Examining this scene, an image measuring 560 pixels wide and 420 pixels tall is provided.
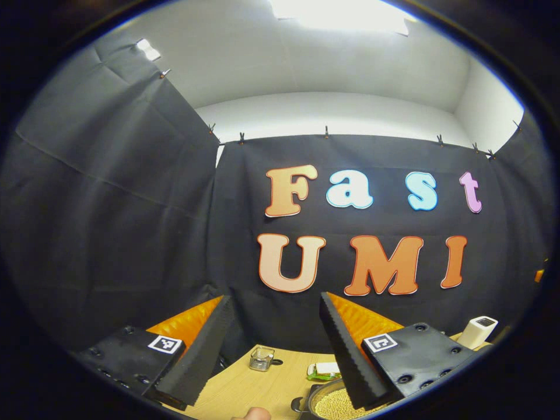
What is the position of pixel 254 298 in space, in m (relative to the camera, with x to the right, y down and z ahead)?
(-0.122, 0.494, 0.811)

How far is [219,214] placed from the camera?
40.30 inches

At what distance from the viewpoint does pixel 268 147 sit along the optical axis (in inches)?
44.05

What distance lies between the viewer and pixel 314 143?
1.040 m

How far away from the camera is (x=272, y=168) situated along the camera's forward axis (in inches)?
41.31

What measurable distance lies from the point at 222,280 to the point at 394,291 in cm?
84.3

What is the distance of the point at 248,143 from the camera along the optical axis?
117.0 centimetres

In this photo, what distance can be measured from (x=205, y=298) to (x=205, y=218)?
0.526 metres

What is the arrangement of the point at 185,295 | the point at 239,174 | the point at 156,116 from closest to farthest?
the point at 156,116 → the point at 185,295 → the point at 239,174

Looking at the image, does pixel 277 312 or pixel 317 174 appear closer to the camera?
pixel 277 312

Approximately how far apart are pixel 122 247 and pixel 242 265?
0.581 metres

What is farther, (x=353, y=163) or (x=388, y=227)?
(x=353, y=163)

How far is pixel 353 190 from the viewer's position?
85.0cm

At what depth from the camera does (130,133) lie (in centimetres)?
50.2

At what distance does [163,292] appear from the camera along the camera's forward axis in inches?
25.45

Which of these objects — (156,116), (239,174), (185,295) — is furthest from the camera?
(239,174)

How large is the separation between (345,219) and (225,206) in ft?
2.134

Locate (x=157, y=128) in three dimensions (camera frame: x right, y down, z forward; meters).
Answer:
(-0.558, -0.435, 0.646)

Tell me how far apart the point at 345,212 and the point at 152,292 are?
3.140 feet

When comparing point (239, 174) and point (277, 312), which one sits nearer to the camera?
point (277, 312)

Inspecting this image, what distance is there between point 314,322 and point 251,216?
27.09 inches

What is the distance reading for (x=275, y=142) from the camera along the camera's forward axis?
112.5 centimetres

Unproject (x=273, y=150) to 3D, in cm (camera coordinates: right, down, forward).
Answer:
(-3.9, -41.5, 109.9)
